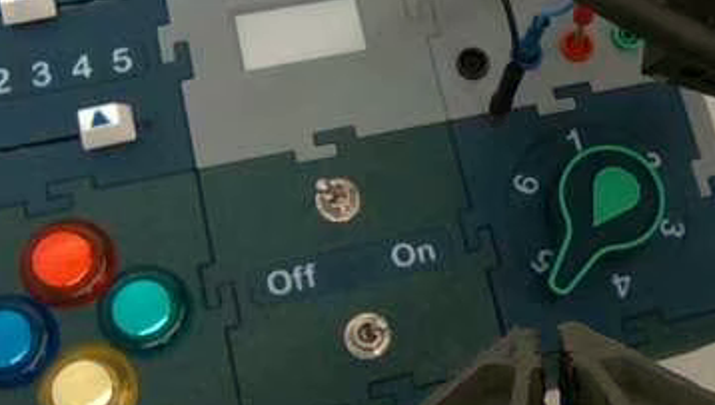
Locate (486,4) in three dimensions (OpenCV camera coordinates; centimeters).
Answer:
(5.5, -8.3, 36.2)

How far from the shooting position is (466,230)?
337 mm

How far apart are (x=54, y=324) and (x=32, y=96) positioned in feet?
0.29

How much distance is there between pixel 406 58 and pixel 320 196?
68 millimetres

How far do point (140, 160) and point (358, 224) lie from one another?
0.281 feet

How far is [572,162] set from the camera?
32.2 cm

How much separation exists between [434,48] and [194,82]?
0.315 ft

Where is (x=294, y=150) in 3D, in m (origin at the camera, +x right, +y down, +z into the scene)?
(-0.023, -0.020, 0.346)

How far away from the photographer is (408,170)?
0.34 m

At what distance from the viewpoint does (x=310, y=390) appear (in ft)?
1.06

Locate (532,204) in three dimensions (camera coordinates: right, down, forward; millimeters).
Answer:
(70, 1, 339)

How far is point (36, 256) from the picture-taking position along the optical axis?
0.33m

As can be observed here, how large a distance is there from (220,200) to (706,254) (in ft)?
0.63

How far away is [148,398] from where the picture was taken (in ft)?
1.05

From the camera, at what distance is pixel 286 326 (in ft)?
1.08

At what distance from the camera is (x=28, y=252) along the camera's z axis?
0.33 m

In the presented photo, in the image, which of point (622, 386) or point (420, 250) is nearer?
point (622, 386)

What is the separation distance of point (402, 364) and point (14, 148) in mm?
166

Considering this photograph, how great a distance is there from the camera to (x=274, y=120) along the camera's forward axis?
34.9 cm
